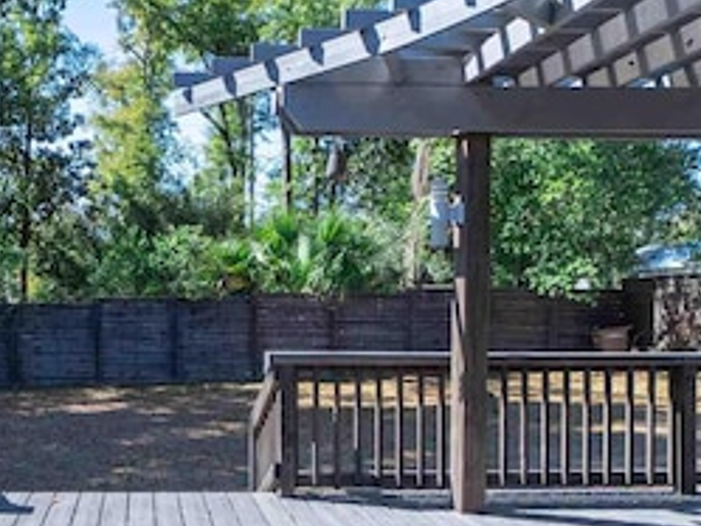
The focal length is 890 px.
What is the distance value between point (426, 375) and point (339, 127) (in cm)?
161

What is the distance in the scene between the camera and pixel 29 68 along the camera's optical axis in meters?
17.1

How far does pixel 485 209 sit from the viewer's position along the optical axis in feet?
16.1

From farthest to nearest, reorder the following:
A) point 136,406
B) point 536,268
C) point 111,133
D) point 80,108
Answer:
point 111,133 → point 80,108 → point 536,268 → point 136,406

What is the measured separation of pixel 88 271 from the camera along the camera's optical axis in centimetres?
1650

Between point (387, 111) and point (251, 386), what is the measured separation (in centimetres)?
906

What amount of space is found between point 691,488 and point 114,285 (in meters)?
10.5

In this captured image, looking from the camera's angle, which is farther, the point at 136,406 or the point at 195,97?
the point at 136,406

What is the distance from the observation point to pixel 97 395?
1224cm

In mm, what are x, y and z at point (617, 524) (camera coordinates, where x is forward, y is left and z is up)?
(4858, -1315, -1348)

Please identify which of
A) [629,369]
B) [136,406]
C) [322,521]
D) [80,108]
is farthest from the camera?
[80,108]

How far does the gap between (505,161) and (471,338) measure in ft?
33.4

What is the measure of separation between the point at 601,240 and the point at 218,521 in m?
11.3

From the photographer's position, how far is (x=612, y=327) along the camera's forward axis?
597 inches

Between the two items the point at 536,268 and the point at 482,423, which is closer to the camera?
the point at 482,423

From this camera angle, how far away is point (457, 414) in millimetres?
4943

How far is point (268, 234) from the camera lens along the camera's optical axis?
1418cm

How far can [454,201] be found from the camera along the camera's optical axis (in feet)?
16.2

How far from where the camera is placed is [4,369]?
40.6ft

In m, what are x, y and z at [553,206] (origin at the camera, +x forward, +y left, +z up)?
(14.76, -2.96, 0.82)

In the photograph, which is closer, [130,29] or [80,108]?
[80,108]

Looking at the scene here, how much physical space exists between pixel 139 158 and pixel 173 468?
47.7ft

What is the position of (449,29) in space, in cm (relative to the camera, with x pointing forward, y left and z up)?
(375, -35, 91)
